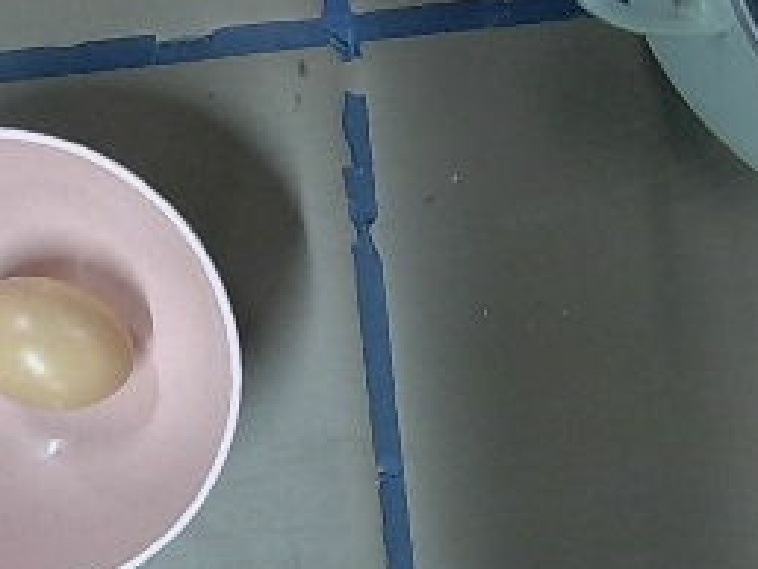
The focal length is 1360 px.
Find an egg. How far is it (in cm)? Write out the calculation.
Location: (42, 337)
Endpoints: (47, 278), (47, 408)
Span in pixels = 408 - 278 = 130 px
Physical span ≈ 4.4 cm
Distance = focal length × physical span / span in pixels = 1360 × 4.4 / 130 = 46.0 cm
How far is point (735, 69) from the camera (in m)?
0.336
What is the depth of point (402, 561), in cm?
49.6
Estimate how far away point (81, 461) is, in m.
0.482
